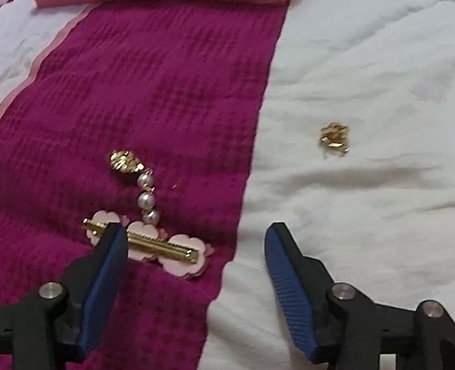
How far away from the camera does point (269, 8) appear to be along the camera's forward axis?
8.56 inches

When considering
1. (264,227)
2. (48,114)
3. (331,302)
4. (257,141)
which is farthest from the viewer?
(48,114)

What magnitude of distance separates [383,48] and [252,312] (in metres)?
0.18

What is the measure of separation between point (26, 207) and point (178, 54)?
13.2 cm

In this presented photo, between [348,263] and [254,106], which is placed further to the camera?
[254,106]

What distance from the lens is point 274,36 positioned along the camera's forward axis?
19.4 centimetres

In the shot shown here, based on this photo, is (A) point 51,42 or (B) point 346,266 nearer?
(B) point 346,266

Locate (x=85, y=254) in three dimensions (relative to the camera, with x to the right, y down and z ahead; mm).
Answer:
(-63, 33, 133)

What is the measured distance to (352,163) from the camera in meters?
0.14

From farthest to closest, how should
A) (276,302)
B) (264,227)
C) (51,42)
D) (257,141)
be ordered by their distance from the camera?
1. (51,42)
2. (257,141)
3. (264,227)
4. (276,302)

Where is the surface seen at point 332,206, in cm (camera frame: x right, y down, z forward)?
(4.5, 1.0, 13.1)

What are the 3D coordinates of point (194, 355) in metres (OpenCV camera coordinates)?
(-0.010, 0.061, 0.103)

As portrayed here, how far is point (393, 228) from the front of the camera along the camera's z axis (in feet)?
0.40

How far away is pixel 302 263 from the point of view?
0.10m

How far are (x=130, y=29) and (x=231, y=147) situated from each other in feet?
0.45

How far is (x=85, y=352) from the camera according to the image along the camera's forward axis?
0.07m

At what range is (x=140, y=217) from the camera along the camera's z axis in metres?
0.14

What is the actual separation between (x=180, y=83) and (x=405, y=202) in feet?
0.44

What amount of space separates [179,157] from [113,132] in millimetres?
43

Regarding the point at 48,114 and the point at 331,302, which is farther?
the point at 48,114

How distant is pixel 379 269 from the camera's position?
113 millimetres

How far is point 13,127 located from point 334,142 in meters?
0.20

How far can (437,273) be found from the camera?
10.6 centimetres
